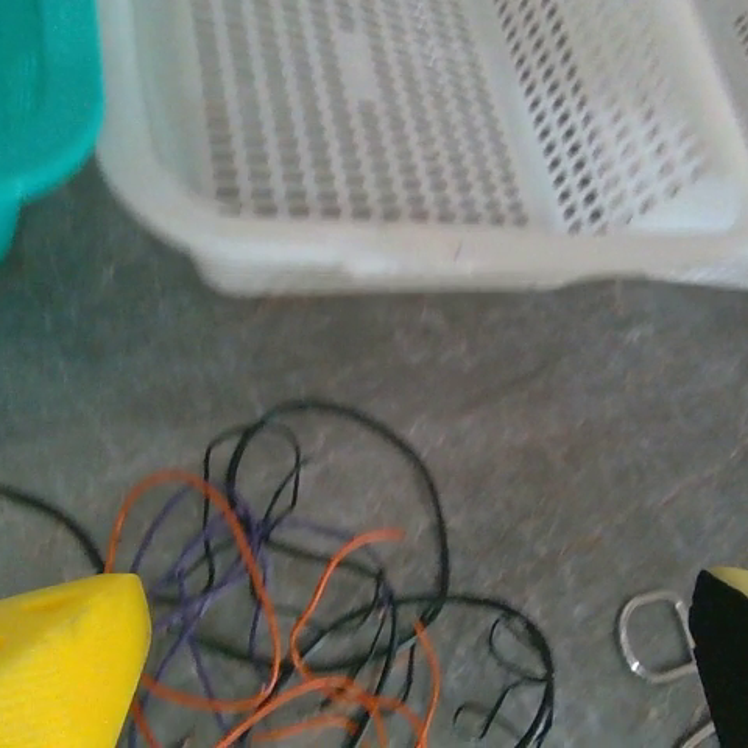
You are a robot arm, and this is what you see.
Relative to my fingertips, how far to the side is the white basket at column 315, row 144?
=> Left by 5.1 cm
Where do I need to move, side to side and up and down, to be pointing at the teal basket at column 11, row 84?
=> Left by 16.5 cm / up by 7.1 cm
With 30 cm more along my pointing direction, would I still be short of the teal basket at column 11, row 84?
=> No
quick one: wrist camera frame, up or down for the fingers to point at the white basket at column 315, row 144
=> Up
